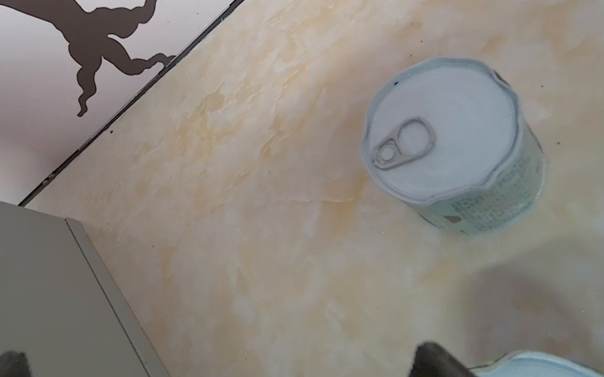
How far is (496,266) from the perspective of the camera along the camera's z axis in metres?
0.24

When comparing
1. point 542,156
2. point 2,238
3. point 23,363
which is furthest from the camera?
point 2,238

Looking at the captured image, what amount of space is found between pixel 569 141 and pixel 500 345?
105mm

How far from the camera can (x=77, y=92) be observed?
53.9 centimetres

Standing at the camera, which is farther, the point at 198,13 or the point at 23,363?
the point at 198,13

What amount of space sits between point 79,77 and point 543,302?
0.57m

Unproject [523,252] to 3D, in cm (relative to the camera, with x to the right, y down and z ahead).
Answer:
(11.0, 2.9, 23.7)

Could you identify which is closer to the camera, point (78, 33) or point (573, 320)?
point (573, 320)

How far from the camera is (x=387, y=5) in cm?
32.6

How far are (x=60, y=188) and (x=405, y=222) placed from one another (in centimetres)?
55.9

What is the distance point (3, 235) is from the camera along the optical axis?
0.37 meters

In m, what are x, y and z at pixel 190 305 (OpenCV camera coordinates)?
(-0.103, 0.099, 0.356)

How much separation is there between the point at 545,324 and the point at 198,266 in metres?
0.25

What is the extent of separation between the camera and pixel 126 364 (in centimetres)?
32.7

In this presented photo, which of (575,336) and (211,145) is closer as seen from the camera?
(575,336)

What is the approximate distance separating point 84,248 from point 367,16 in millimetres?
402

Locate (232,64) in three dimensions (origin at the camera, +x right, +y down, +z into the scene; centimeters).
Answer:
(-7.7, -12.9, 41.8)

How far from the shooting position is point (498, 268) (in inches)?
9.52

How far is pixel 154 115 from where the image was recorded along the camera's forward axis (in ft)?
1.59

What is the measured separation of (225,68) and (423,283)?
0.29m

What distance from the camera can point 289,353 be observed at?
293mm

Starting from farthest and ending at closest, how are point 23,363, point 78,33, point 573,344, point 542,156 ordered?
point 78,33 → point 542,156 → point 573,344 → point 23,363

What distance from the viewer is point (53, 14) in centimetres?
43.7
